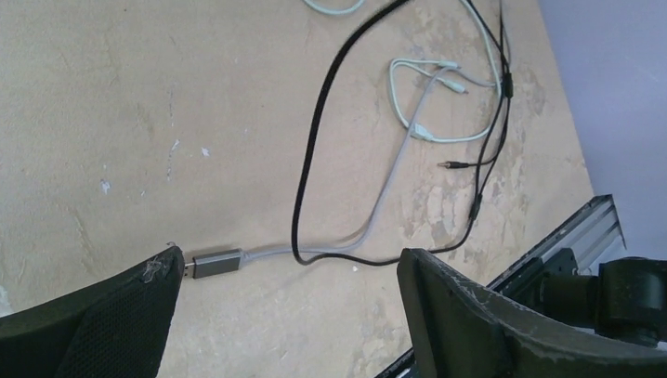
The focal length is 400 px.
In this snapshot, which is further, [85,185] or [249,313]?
[249,313]

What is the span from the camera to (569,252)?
58.3cm

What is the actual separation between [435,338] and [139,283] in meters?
0.085

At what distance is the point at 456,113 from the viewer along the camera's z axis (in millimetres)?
485

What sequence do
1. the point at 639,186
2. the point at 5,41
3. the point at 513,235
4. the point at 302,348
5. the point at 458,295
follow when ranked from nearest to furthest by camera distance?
the point at 458,295 < the point at 5,41 < the point at 302,348 < the point at 513,235 < the point at 639,186

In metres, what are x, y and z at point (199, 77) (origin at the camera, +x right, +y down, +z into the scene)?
(-0.102, -0.084, 0.298)

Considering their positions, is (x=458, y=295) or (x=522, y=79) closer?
(x=458, y=295)

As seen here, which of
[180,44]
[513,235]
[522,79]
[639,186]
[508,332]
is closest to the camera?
[508,332]

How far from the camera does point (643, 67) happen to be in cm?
61.7

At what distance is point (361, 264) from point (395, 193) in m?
0.083

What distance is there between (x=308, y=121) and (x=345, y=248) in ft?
0.385

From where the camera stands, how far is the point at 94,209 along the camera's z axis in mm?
245

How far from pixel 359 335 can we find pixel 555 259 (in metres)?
0.353

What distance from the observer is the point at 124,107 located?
263 mm

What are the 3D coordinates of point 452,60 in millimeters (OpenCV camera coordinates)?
(147, -158, 496)

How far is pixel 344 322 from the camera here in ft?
1.135

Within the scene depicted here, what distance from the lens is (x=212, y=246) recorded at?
286mm

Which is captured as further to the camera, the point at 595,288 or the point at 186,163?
the point at 595,288

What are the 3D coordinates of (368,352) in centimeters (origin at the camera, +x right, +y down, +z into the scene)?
(3.1, 14.6, 35.6)

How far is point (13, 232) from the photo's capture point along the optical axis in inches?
8.61

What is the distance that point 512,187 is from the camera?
53.6 cm

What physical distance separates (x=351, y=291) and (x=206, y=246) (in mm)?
138

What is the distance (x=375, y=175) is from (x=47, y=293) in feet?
0.906
